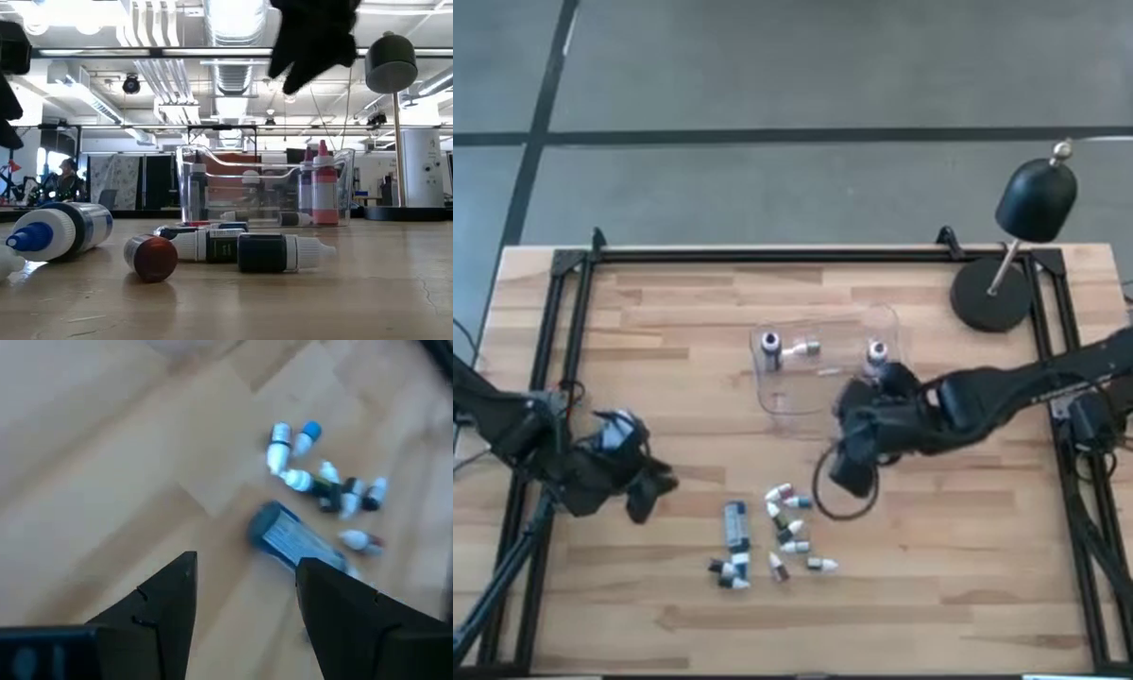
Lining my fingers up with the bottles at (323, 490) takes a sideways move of three inches right.
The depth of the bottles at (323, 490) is eleven inches.
